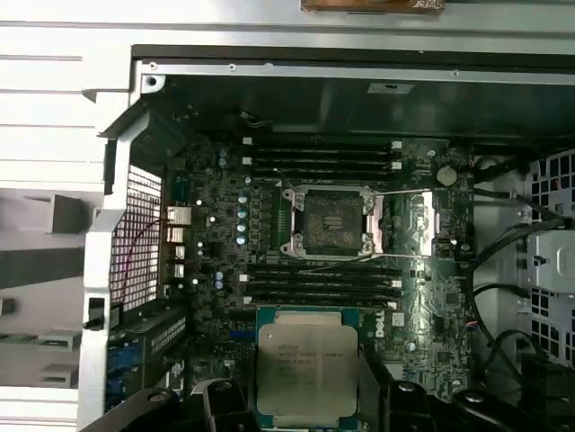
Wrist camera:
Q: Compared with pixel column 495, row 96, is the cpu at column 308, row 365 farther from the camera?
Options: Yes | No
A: No
